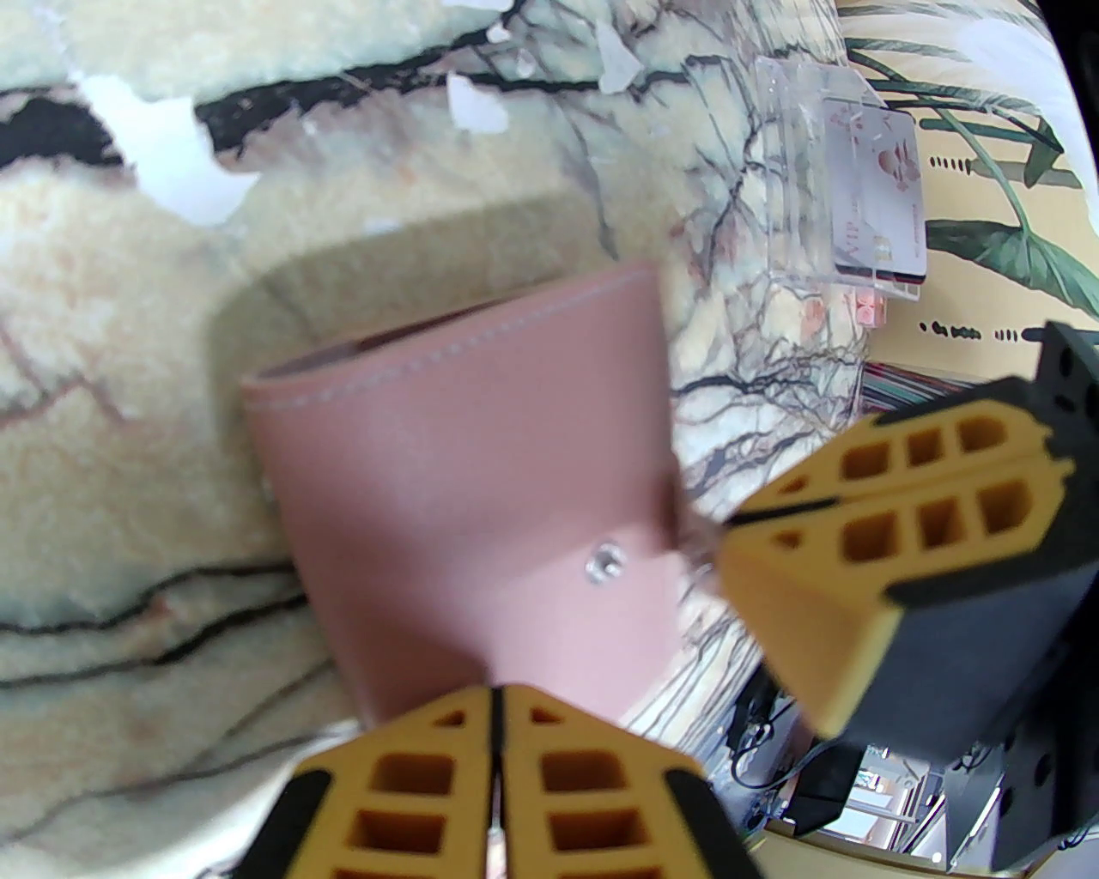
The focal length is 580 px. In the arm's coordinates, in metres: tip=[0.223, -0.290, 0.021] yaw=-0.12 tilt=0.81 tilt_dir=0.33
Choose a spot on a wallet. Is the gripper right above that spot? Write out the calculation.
Wallet: pixel (470, 474)
Where the gripper would land: (412, 653)
Error right in the picture ≈ -0.006 m, ignoring height (the point only appears right of the landing spot because of the viewpoint)
Error up in the picture ≈ 0.041 m
Picture right, in the arm's axes = (cos(yaw), sin(yaw)) = (cos(-0.12), sin(-0.12)) = (0.993, -0.120)
Picture up, in the arm's axes = (-sin(yaw), cos(yaw)) = (0.120, 0.993)
Move = error right × picture right + error up × picture up = -0.006 × (0.993, -0.120) + 0.041 × (0.120, 0.993) = (-0.001, 0.041) m
New position = tip + move = (0.223, -0.290) + (-0.001, 0.041) = (0.222, -0.249) m
Distance to move = √((-0.001)² + 0.041²) = 0.041 m
Lined up (within 0.02 m)? 0.041 ≥ 0.02, so no
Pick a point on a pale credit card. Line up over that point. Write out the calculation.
Pale credit card: pixel (879, 236)
Where the gripper would land: (412, 653)
Error right in the picture ≈ 0.233 m
Error up in the picture ≈ 0.117 m
Picture right, in the arm's axes = (cos(yaw), sin(yaw)) = (cos(-0.12), sin(-0.12)) = (0.993, -0.120)
Picture up, in the arm's axes = (-sin(yaw), cos(yaw)) = (0.120, 0.993)
Move = error right × picture right + error up × picture up = 0.233 × (0.993, -0.120) + 0.117 × (0.120, 0.993) = (0.245, 0.088) m
New position = tip + move = (0.223, -0.290) + (0.245, 0.088) = (0.468, -0.202) m
Distance to move = √(0.245² + 0.088²) = 0.260 m
Lined up before the move (within 0.02 m)? 0.260 ≥ 0.02, so no
